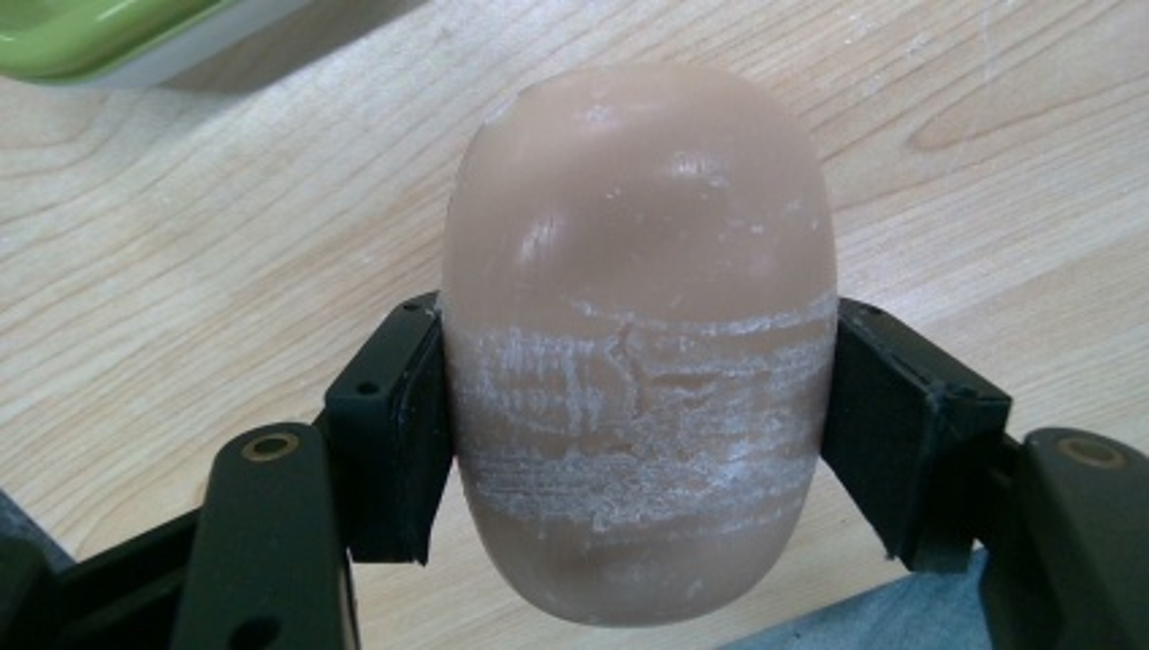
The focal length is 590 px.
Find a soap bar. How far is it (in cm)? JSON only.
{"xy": [640, 293], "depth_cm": 6.3}
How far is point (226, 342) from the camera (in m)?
0.16
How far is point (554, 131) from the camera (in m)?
0.06
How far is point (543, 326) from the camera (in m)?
0.07
